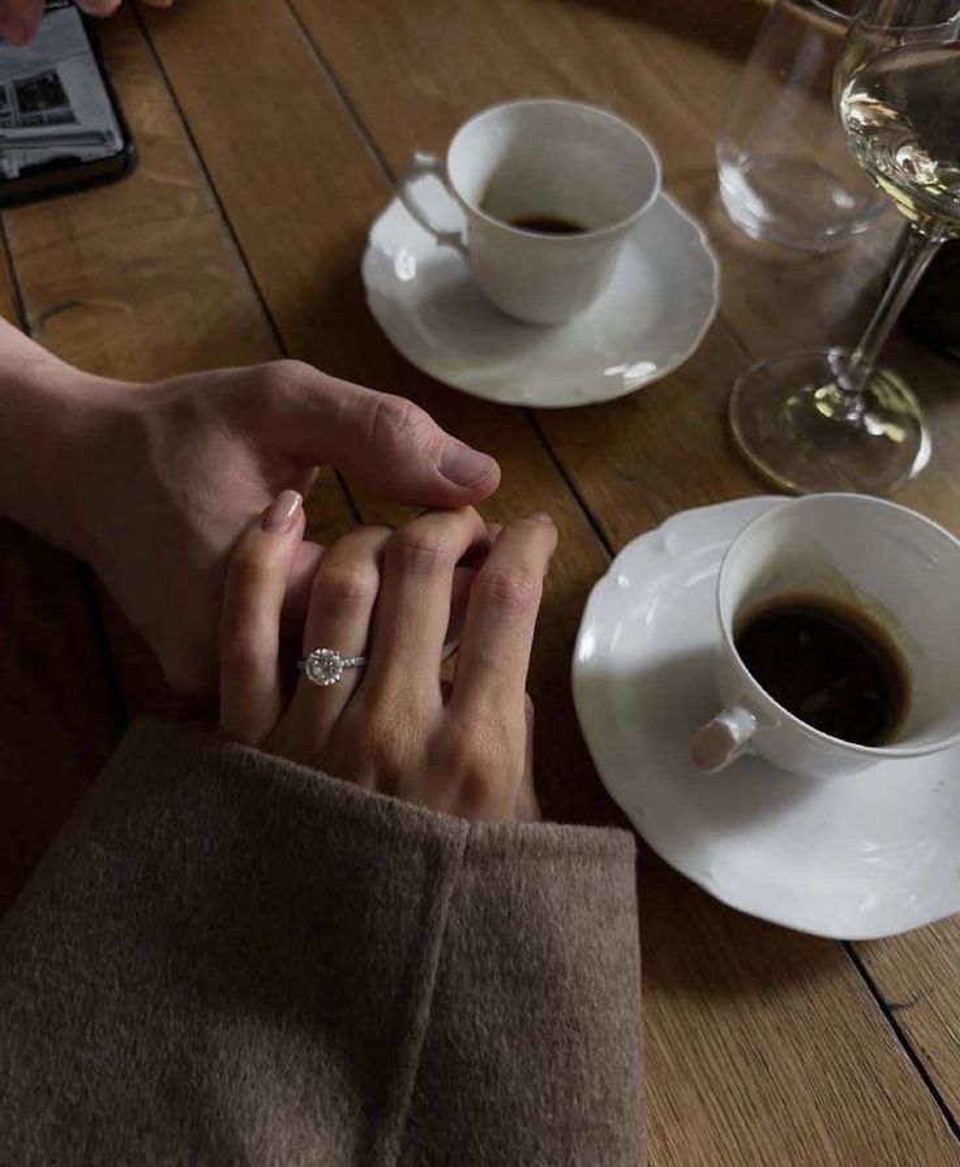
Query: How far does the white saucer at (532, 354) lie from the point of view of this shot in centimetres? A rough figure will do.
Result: 54
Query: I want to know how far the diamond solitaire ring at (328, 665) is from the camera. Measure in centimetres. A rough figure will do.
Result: 43
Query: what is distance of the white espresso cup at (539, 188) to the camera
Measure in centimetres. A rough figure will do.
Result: 58
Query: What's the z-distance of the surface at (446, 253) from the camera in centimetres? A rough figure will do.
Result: 57
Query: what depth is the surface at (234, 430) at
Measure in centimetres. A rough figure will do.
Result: 46
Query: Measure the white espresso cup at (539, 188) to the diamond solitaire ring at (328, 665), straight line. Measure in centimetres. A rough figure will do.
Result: 24
